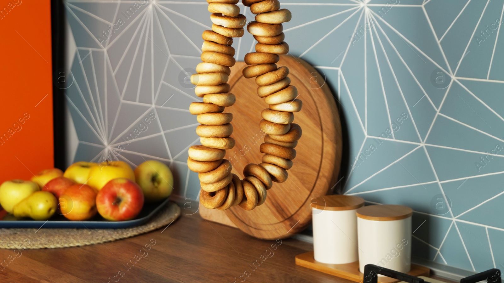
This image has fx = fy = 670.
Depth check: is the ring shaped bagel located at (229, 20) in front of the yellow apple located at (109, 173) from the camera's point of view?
yes
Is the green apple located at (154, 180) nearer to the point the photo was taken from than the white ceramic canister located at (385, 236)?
no
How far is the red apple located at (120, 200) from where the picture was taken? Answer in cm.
121.6 centimeters
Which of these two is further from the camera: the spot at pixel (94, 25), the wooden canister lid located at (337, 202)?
the spot at pixel (94, 25)
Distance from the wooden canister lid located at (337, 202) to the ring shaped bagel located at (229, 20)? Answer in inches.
15.1 inches
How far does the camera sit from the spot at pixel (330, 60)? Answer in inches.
44.3 inches
